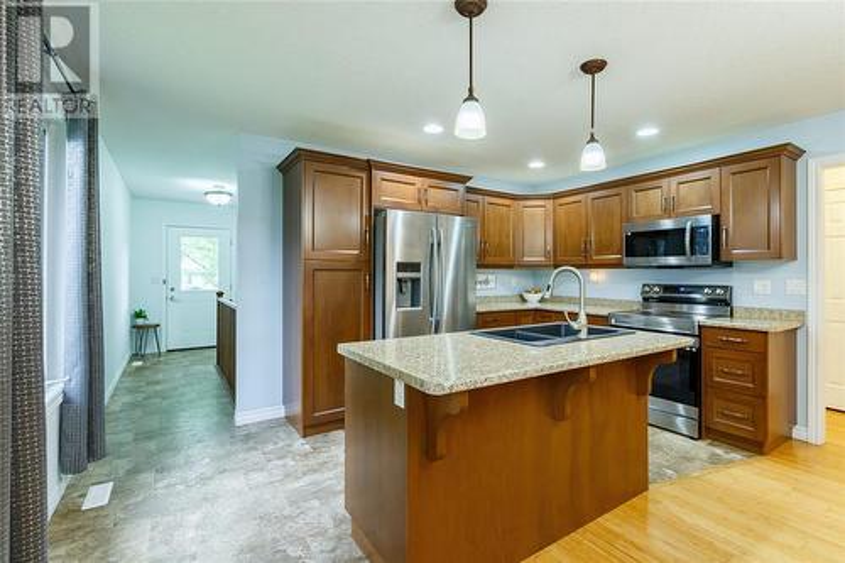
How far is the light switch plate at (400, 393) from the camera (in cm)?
163.1
